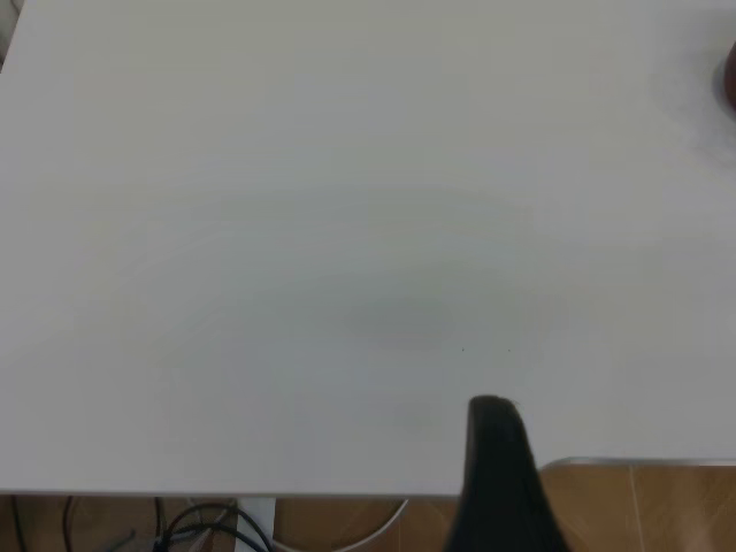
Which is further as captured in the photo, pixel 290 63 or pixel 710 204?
pixel 290 63

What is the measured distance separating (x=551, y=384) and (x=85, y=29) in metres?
0.497

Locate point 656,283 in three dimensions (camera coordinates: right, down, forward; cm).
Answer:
(20.2, -0.1, 51.1)

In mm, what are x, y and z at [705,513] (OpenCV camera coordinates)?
(535, 372, 1154)

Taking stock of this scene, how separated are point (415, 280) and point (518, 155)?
0.138 metres

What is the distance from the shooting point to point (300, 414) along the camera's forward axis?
0.474 m

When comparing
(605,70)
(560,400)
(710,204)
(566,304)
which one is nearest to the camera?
(560,400)

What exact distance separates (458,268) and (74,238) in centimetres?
28.9

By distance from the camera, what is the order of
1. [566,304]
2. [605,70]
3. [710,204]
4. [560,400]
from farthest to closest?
[605,70] > [710,204] > [566,304] > [560,400]

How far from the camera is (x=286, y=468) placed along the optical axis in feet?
1.505

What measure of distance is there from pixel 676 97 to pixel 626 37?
0.073 metres

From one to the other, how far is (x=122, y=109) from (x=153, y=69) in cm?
4.8

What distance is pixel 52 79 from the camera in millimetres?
602

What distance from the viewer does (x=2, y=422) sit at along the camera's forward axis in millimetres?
474

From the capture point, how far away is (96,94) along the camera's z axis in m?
0.594

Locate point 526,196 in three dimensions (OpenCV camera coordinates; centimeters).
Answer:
(11.6, -6.8, 54.6)

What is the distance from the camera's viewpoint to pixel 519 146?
566 mm

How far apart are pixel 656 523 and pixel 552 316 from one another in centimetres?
80.9

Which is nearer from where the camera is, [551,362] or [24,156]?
[551,362]

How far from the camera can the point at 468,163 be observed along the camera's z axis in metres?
0.560

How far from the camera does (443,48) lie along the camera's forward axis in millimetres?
612

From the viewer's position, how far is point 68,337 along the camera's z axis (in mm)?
500
